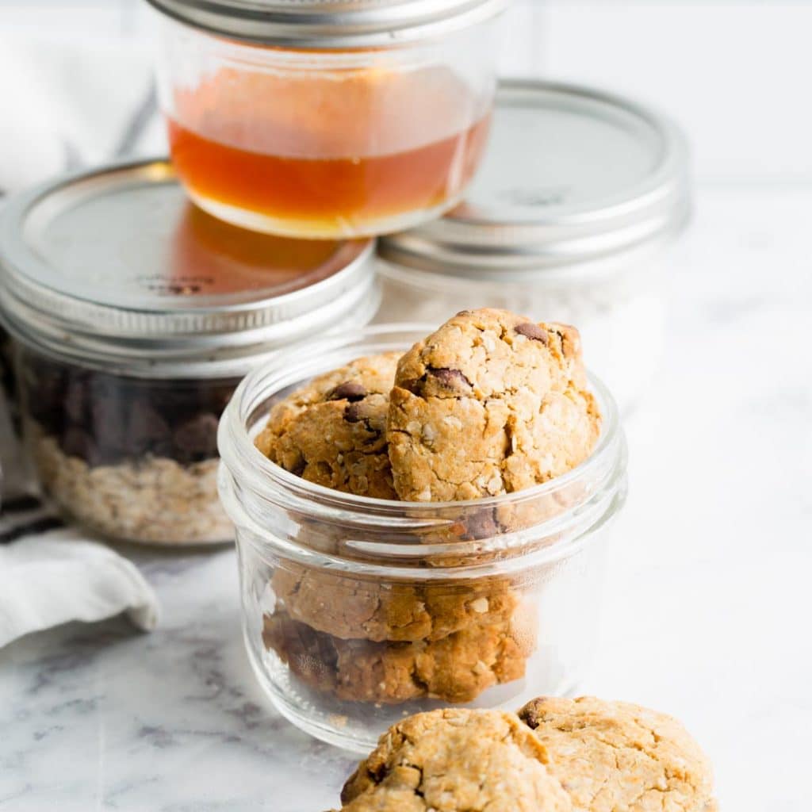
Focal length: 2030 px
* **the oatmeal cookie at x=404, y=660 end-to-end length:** 0.055 m
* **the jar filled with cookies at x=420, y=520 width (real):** 0.091 m
